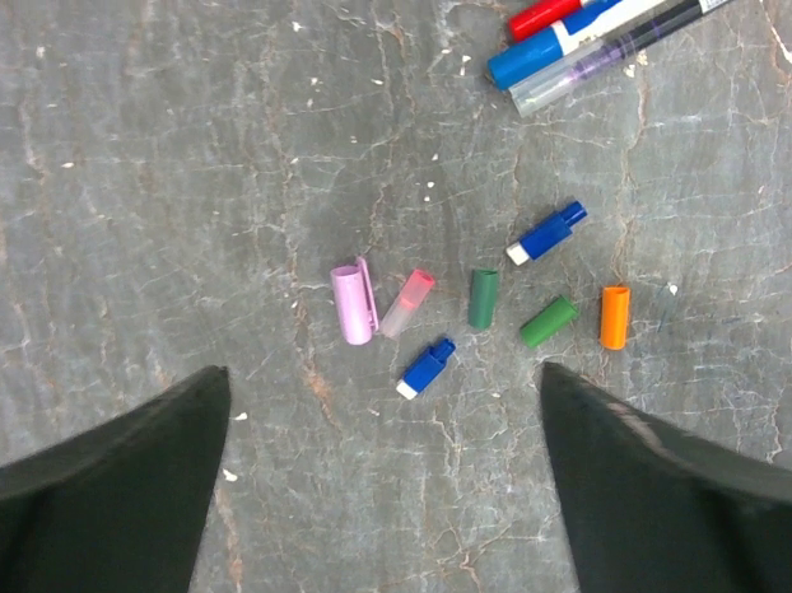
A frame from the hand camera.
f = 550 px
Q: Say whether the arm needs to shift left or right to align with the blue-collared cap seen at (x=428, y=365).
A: right
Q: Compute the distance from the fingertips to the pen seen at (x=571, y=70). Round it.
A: 17 centimetres
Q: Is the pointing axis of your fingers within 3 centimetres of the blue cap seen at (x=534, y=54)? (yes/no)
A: no
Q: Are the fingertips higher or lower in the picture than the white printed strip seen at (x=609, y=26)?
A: lower
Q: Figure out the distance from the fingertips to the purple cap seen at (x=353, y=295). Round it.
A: 14 centimetres
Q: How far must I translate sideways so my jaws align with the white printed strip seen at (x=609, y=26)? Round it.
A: 10 centimetres to the right
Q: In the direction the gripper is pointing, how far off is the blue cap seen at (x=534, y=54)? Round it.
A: 16 centimetres
